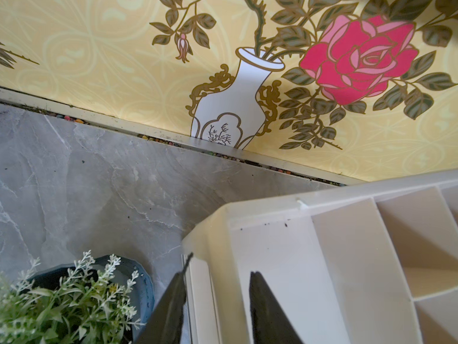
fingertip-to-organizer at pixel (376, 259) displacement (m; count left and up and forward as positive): [-0.086, 0.001, 0.012]
